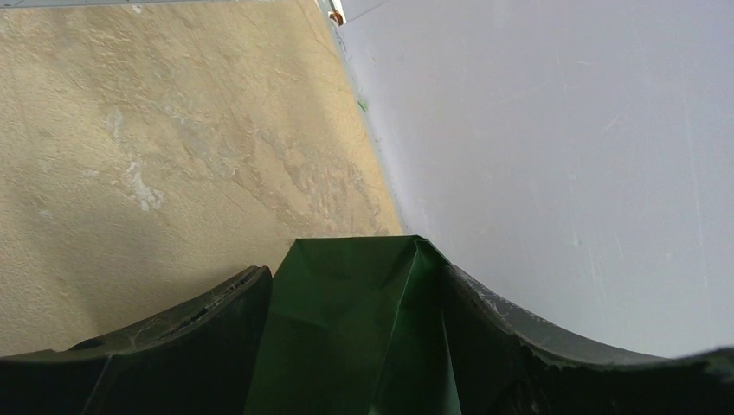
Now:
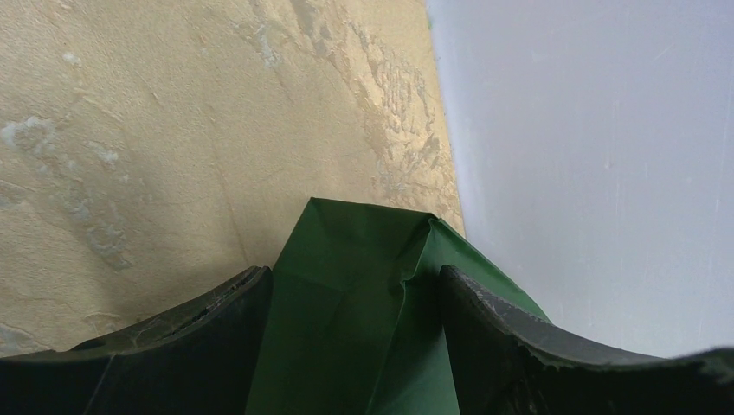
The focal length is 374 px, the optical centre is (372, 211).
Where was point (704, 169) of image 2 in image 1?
[682, 244]
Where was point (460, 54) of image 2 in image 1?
[400, 133]
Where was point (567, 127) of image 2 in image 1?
[525, 204]
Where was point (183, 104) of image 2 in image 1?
[14, 287]
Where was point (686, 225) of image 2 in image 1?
[677, 304]
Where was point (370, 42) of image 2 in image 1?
[287, 147]
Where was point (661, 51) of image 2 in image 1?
[609, 123]
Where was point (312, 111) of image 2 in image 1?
[215, 244]
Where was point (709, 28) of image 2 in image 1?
[653, 98]
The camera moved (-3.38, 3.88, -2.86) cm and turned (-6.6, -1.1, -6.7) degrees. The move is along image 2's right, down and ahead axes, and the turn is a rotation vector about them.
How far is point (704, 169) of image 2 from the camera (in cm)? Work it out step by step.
In image 1: (682, 244)
Lens distortion: small
Without the rotation = (682, 244) rotated by (6.6, 1.1, 6.7) degrees = (688, 238)
Disparity in y = 238 - 169 = 69 px
Pixels from centre = 238 - 211 = 27 px
Depth = (focal length * move down - pixels from centre * move ahead) / disparity = (374 * 3.88 - 27 * (-2.86)) / 69 = (1451.12 - (-77.22)) / 69 = 1528.34 / 69 = 22.1 cm
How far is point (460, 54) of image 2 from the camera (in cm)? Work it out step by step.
In image 1: (400, 133)
Lens distortion: small
Without the rotation = (400, 133) rotated by (6.6, 1.1, 6.7) degrees = (420, 91)
Disparity in x = 420 - 460 = -40 px
Pixels from centre = 420 - 372 = 48 px
Depth = (focal length * move right - pixels from centre * move ahead) / disparity = (374 * (-3.38) - 48 * (-2.86)) / (-40) = (-1264.12 - (-137.28)) / (-40) = -1126.84 / (-40) = 28.2 cm
